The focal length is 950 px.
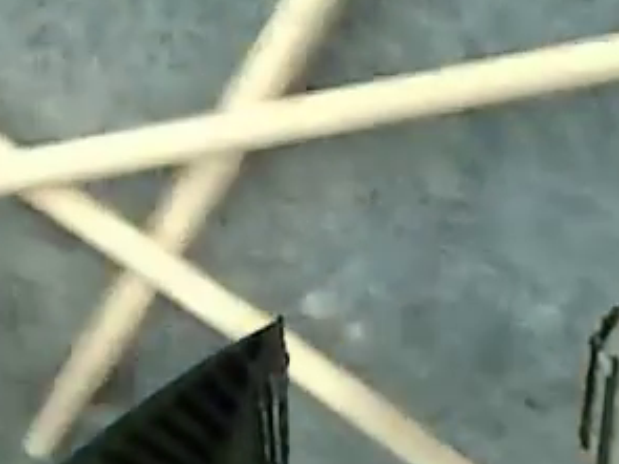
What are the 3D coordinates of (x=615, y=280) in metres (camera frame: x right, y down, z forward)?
(0.044, 0.007, 0.136)

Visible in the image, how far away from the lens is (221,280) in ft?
0.475

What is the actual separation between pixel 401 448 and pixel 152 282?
0.151 ft

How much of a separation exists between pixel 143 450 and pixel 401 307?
0.052 metres

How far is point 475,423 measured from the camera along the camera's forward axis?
147 mm

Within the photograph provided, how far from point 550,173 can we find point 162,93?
56mm

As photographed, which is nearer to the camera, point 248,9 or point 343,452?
point 248,9

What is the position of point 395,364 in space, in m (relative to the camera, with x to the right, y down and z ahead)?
(0.013, 0.020, 0.146)

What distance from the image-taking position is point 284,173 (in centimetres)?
13.8

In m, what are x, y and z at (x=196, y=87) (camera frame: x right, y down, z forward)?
(-0.016, -0.021, 0.135)

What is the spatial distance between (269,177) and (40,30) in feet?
0.126

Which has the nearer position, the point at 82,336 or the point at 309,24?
the point at 309,24

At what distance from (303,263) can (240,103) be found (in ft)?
0.085

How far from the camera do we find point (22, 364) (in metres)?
0.154

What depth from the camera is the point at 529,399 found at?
14.5 centimetres

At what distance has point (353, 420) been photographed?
0.146 m

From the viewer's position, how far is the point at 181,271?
0.469ft

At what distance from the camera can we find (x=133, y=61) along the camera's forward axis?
0.135 m

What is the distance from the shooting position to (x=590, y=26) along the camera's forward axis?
0.125 meters

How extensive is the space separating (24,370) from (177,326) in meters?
0.027
